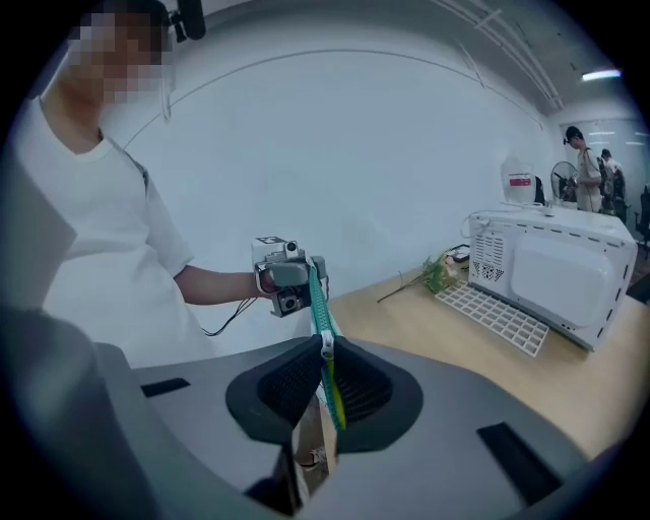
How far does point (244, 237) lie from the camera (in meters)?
0.704

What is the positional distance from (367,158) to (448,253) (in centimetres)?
67.7

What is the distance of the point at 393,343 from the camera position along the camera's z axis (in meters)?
0.366

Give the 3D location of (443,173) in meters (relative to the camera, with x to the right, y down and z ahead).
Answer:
(0.732, -0.551, 0.754)

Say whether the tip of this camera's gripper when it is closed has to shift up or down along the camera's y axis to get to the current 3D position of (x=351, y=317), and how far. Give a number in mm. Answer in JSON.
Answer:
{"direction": "down", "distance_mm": 154}

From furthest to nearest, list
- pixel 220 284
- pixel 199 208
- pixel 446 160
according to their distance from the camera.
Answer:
pixel 446 160, pixel 199 208, pixel 220 284

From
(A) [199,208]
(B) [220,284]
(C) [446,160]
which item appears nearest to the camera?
(B) [220,284]

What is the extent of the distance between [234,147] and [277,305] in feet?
2.643

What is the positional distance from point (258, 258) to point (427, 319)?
486mm

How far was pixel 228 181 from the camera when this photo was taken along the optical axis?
62.9 cm

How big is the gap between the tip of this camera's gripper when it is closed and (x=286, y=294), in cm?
17.7

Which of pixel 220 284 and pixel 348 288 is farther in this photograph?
pixel 348 288

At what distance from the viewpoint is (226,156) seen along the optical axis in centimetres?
59.6

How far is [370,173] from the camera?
710 millimetres

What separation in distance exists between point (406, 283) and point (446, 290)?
174 millimetres

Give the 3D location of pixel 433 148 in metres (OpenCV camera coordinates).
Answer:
(0.653, -0.688, 0.708)

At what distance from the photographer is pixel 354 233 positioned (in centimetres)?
77.3

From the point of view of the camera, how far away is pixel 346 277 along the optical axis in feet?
2.698

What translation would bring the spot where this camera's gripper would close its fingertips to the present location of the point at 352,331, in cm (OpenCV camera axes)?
(9.0, 17.5, 35.6)

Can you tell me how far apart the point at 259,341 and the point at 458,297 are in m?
0.987

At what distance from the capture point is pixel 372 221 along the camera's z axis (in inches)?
30.35

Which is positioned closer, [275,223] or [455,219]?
[275,223]

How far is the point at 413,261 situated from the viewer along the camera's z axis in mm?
860

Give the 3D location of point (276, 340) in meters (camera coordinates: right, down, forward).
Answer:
(-0.290, 0.464, 0.806)

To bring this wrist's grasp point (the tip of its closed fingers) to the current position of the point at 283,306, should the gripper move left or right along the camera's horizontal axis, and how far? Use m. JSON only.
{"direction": "left", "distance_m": 0.071}

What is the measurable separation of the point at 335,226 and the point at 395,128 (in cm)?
67.3

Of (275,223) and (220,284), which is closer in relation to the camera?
(220,284)
